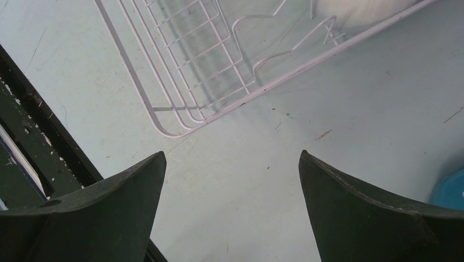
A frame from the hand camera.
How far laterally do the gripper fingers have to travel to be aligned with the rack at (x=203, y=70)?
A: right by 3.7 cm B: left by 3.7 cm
B

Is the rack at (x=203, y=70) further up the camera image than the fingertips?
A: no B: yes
B

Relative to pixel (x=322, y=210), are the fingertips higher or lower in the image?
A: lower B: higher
B

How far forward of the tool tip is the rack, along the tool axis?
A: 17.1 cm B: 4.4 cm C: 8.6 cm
A

